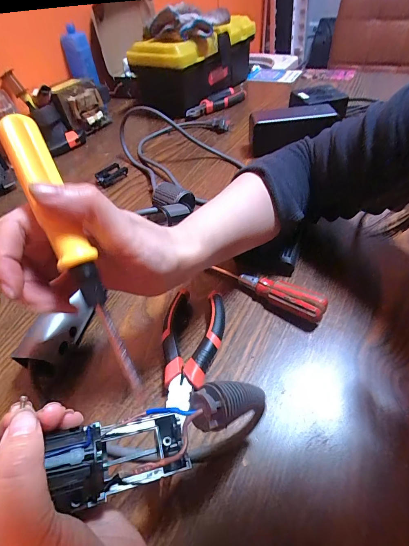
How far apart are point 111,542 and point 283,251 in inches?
11.06

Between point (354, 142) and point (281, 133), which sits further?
point (281, 133)

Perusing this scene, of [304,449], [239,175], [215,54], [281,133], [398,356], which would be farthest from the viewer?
[215,54]

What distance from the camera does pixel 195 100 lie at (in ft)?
2.211

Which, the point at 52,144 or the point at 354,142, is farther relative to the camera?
the point at 52,144

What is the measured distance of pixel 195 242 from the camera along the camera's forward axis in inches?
8.37

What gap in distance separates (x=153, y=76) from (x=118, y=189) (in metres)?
0.279

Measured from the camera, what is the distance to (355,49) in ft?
3.358

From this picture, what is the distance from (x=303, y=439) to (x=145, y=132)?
0.666m

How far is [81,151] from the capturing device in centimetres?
54.9

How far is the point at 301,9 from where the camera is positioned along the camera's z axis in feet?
3.784

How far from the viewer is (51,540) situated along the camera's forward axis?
113 millimetres

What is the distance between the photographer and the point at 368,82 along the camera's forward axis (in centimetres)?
69.7

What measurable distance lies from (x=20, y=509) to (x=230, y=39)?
0.730 m

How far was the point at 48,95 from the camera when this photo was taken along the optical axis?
0.541m

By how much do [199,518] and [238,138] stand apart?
0.529 m

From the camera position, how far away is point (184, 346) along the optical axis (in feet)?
0.897

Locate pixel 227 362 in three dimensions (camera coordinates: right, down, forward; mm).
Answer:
(19, 76, 260)

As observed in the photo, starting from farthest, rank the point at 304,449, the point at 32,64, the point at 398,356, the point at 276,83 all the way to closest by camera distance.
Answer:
1. the point at 32,64
2. the point at 276,83
3. the point at 398,356
4. the point at 304,449

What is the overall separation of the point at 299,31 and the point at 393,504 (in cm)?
148.8

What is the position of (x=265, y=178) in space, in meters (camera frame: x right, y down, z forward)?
(0.055, -0.085, 0.276)

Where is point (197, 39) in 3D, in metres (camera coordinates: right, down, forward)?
(-0.012, -0.401, 0.528)
